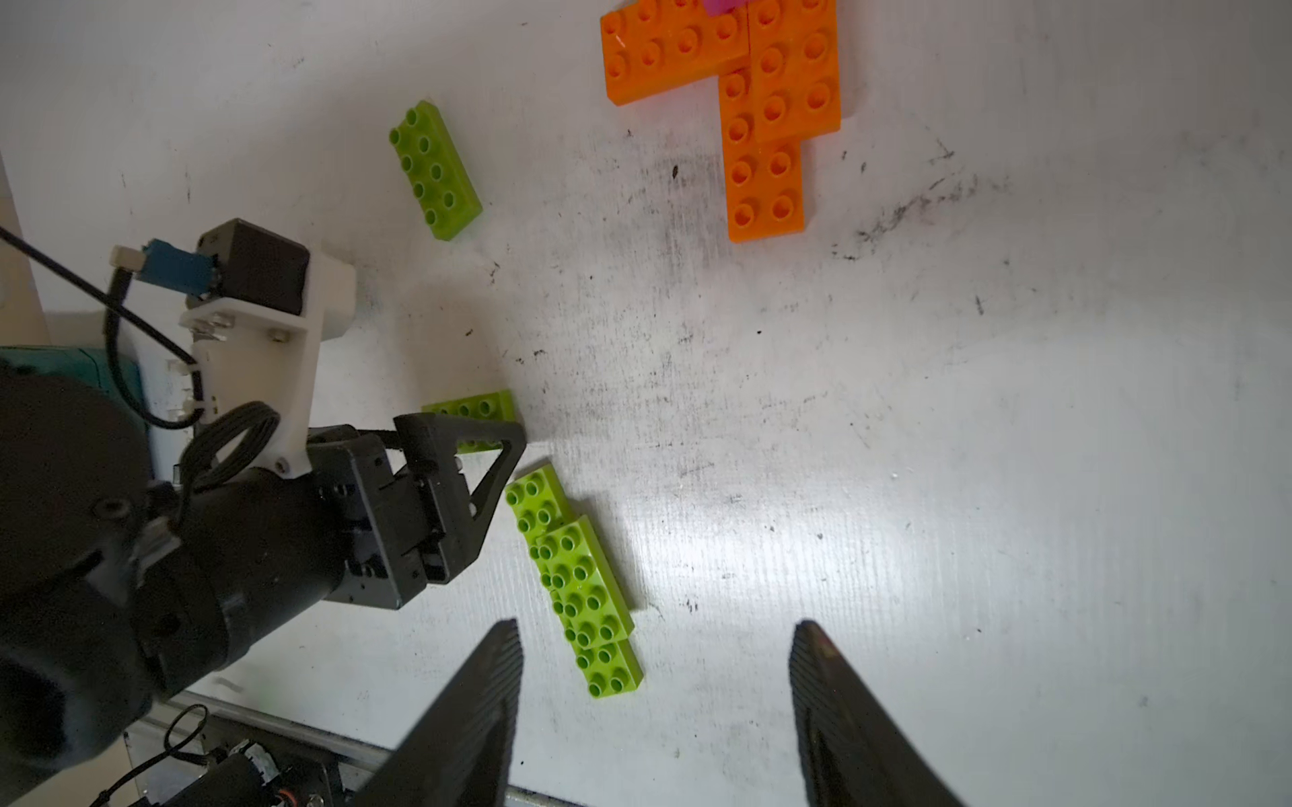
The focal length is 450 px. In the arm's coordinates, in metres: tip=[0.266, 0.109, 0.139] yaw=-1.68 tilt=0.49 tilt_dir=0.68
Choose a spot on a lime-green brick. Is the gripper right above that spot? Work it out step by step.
Lime-green brick: pixel (535, 494)
Spot straight below the gripper: (757, 473)
Error right in the picture ~ -0.118 m
Error up in the picture ~ -0.021 m
Picture right, in the arm's axes = (cos(yaw), sin(yaw)) = (cos(-1.68), sin(-1.68)) = (-0.109, -0.994)
Picture up, in the arm's axes = (-sin(yaw), cos(yaw)) = (0.994, -0.109)
Move = error right * picture right + error up * picture up = -0.118 * (-0.109, -0.994) + (-0.021) * (0.994, -0.109) = (-0.008, 0.120) m
Target = tip + move = (0.266, 0.109) + (-0.008, 0.120) = (0.258, 0.229) m
Length of the move = sqrt((-0.008)**2 + 0.120**2) = 0.120 m
Lined up (within 0.02 m)? 0.120 >= 0.02, so no
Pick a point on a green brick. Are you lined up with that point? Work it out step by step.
Green brick: pixel (612, 670)
Spot straight below the gripper: (757, 473)
Error right in the picture ~ -0.074 m
Error up in the picture ~ -0.114 m
Picture right, in the arm's axes = (cos(yaw), sin(yaw)) = (cos(-1.68), sin(-1.68)) = (-0.109, -0.994)
Picture up, in the arm's axes = (-sin(yaw), cos(yaw)) = (0.994, -0.109)
Move = error right * picture right + error up * picture up = -0.074 * (-0.109, -0.994) + (-0.114) * (0.994, -0.109) = (-0.105, 0.086) m
Target = tip + move = (0.266, 0.109) + (-0.105, 0.086) = (0.161, 0.195) m
Length of the move = sqrt((-0.105)**2 + 0.086**2) = 0.136 m
Lined up (within 0.02 m)? 0.136 >= 0.02, so no
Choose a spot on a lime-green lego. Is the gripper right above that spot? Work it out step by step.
Lime-green lego: pixel (419, 138)
Spot straight below the gripper: (757, 473)
Error right in the picture ~ -0.187 m
Error up in the picture ~ 0.160 m
Picture right, in the arm's axes = (cos(yaw), sin(yaw)) = (cos(-1.68), sin(-1.68)) = (-0.109, -0.994)
Picture up, in the arm's axes = (-sin(yaw), cos(yaw)) = (0.994, -0.109)
Move = error right * picture right + error up * picture up = -0.187 * (-0.109, -0.994) + 0.160 * (0.994, -0.109) = (0.179, 0.168) m
Target = tip + move = (0.266, 0.109) + (0.179, 0.168) = (0.445, 0.277) m
Length of the move = sqrt(0.179**2 + 0.168**2) = 0.245 m
Lined up (within 0.02 m)? 0.245 >= 0.02, so no
